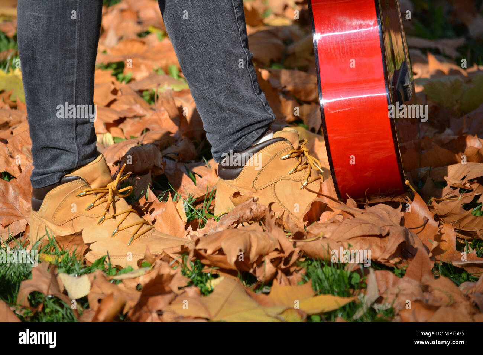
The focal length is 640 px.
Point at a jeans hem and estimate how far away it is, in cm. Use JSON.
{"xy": [47, 179], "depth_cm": 100.0}
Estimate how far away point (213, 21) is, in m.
0.989
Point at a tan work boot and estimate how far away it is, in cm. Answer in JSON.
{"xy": [98, 217], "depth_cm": 102.9}
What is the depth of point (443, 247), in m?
1.009
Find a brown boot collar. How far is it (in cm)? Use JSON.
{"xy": [238, 168], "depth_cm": 106.1}
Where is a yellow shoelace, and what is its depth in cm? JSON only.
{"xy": [111, 200], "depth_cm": 102.9}
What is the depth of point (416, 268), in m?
0.923
